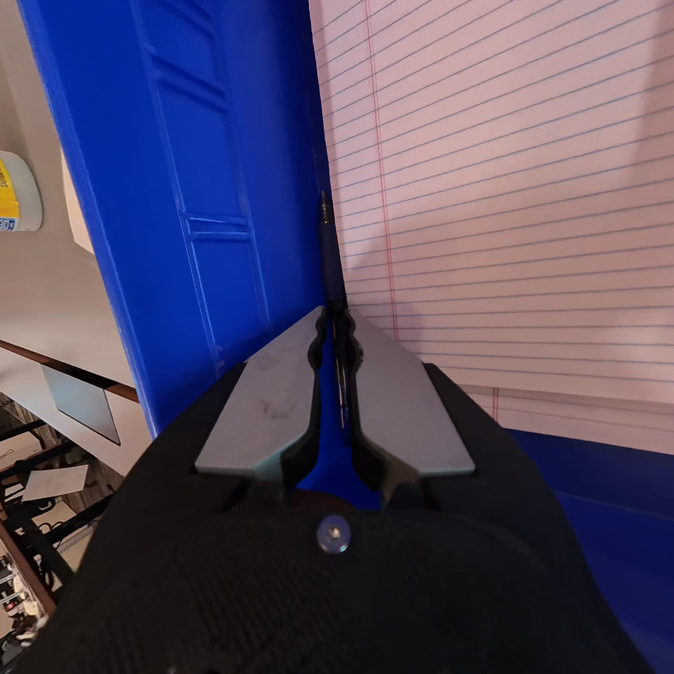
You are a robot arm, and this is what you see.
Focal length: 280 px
Q1. Range to the spot at pixel [120, 132] in inches?
A1. 3.3

Q2. Please compare the spot at pixel [348, 295] and the spot at pixel [238, 130] and say which is nearer to the camera.
A2. spot at pixel [238, 130]

Q3. What depth would a depth sensor at the camera report for the spot at pixel [575, 108] in inches?
A3. 3.6

Q4. depth from camera for the spot at pixel [581, 342]
Use inches.
A4. 4.2

Q5. Tell me how far it is between the spot at pixel [473, 58] and the spot at pixel [610, 147]. Use inches.
A5. 2.2

Q6. Range to the spot at pixel [473, 58] in inches?
A6. 4.0

Q7. Tell me how far into the scene the spot at pixel [610, 147] sits, measured from the camera. Use inches.
A7. 3.6

Q8. How far is the spot at pixel [120, 132] to the spot at pixel [581, 342] in inches?
A8. 6.7

